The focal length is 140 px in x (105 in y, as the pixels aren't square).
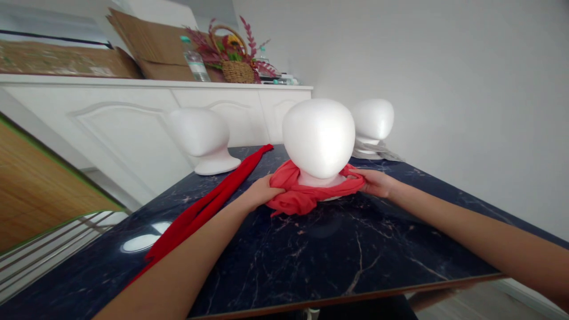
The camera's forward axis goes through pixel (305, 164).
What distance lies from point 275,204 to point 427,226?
0.291 meters

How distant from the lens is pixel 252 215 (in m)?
0.295

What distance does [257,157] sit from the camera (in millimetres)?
645

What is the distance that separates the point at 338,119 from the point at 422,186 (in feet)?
1.108

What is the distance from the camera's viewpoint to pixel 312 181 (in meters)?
0.340

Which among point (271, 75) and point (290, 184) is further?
point (271, 75)

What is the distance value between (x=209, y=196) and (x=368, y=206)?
0.395 meters

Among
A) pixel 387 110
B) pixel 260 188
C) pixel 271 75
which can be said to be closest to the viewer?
pixel 260 188

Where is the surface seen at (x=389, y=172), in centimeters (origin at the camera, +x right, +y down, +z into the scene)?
(27.4, 3.5, 45.8)

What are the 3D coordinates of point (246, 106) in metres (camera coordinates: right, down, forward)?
(-0.340, -0.441, 0.800)

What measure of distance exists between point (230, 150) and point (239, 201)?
27.24 inches

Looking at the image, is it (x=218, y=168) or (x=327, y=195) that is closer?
(x=327, y=195)

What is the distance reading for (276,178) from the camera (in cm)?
33.1

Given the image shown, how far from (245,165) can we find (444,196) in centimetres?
61.0

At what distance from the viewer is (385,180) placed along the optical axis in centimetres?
27.4

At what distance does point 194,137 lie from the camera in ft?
1.351

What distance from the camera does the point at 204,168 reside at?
504 millimetres

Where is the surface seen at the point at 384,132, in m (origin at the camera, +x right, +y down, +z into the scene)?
(0.293, -0.156, 0.523)

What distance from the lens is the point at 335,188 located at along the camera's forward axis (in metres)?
0.311

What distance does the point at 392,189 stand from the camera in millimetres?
267

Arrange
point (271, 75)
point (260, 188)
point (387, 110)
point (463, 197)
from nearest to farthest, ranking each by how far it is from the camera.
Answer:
point (260, 188)
point (463, 197)
point (387, 110)
point (271, 75)

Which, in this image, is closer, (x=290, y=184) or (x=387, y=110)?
(x=290, y=184)

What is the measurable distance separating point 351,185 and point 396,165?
31.6cm
